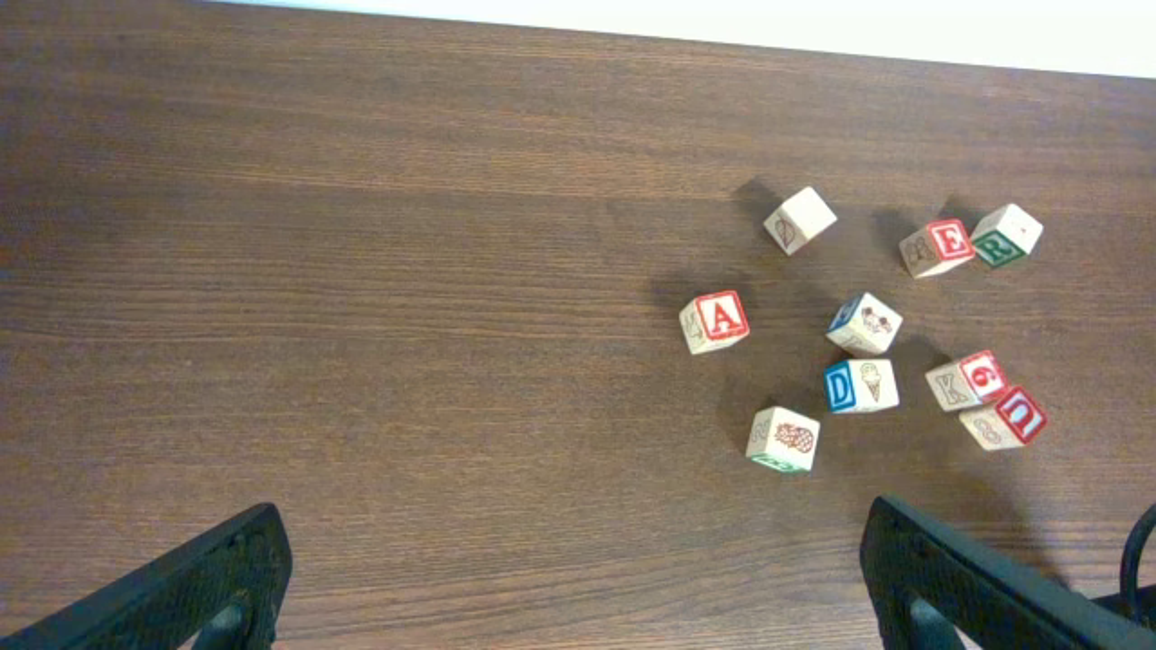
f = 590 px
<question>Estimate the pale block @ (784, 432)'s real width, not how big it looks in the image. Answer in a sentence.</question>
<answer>It's about 0.039 meters across.</answer>
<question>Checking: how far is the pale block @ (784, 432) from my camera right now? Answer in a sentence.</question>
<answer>The pale block @ (784, 432) sits about 0.353 meters away.</answer>
